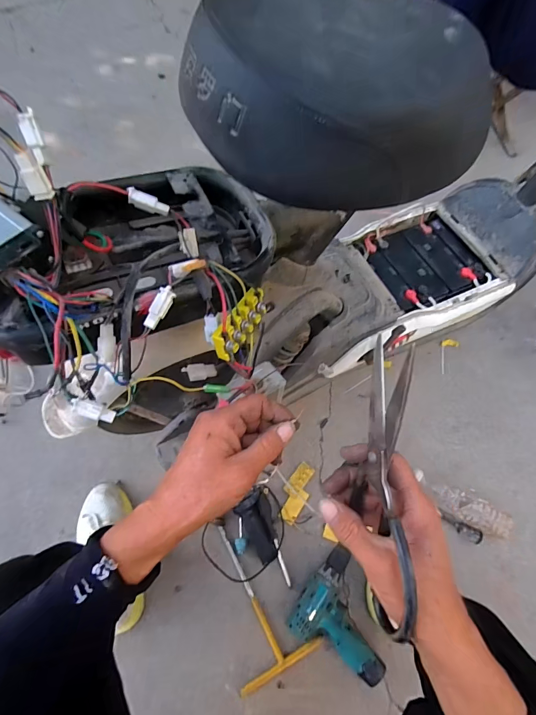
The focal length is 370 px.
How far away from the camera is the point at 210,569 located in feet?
2.46

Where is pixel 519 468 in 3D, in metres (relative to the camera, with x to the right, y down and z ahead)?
(0.610, 0.268, 0.886)

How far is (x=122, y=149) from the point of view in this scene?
51.04 inches

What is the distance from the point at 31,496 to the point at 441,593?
2.739 ft

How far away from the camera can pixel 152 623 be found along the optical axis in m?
0.70

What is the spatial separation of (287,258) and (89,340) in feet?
0.92

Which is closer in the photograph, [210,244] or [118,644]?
[210,244]

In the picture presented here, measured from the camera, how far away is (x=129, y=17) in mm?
1584

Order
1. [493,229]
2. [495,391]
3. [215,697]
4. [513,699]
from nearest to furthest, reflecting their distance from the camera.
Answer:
[513,699] → [215,697] → [493,229] → [495,391]

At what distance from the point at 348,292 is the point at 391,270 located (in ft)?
0.51

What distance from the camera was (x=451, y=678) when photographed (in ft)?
0.81

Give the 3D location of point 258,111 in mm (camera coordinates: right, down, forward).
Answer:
(-6, -168, 250)

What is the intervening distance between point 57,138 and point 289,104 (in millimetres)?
1459

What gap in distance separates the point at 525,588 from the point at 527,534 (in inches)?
4.31

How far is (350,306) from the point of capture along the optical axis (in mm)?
639

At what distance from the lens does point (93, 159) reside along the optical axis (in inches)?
49.05

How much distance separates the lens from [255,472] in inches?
11.48

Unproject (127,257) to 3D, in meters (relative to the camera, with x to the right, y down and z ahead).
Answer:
(-0.169, -0.120, 0.440)

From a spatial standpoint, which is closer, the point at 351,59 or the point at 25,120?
the point at 351,59

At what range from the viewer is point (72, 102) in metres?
1.43

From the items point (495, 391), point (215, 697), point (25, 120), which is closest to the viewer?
point (25, 120)

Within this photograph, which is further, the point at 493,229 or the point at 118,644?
the point at 493,229

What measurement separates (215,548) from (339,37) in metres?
0.82
